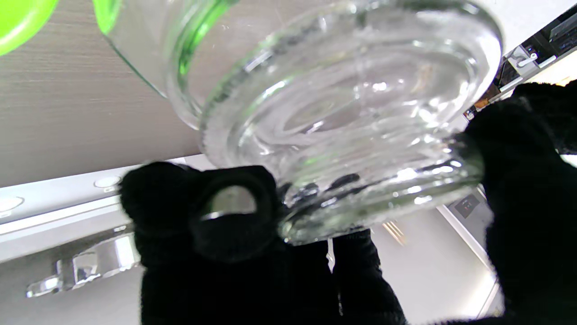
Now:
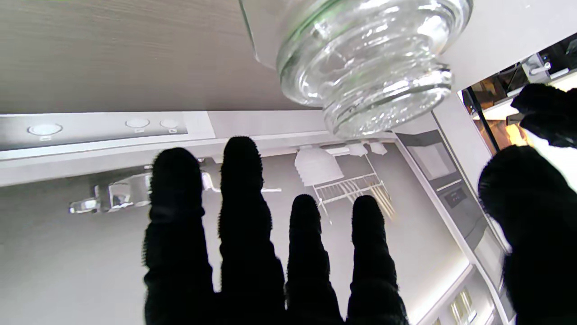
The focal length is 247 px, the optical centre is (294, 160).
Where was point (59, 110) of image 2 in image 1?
[17, 182]
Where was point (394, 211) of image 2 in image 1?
[402, 234]
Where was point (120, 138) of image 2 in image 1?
[87, 201]
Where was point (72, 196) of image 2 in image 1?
[31, 277]
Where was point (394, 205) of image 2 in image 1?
[401, 227]
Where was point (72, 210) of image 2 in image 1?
[29, 294]
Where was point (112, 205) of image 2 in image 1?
[77, 280]
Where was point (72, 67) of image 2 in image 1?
[18, 136]
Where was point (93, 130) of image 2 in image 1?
[57, 197]
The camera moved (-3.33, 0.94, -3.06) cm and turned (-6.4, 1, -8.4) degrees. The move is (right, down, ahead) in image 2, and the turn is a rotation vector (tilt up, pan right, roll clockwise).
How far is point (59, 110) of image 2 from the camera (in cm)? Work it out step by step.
Same point in image 1: (17, 182)
Lens distortion: too large to triangulate
Depth ≈ 31.6 cm
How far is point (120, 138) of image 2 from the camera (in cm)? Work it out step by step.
Same point in image 1: (87, 201)
Lens distortion: small
Without the rotation = (87, 201) rotated by (6.4, -1, 8.4) degrees = (79, 142)
Disparity in x = 79 - 120 = -41 px
Pixels from centre = 79 - 294 = -215 px
Depth = (focal length × move right - pixels from centre × move ahead) / disparity = (247 × (-3.33) - (-215) × (-3.06)) / (-41) = (-822.51 - 657.9) / (-41) = -1480.41 / (-41) = 36.1 cm
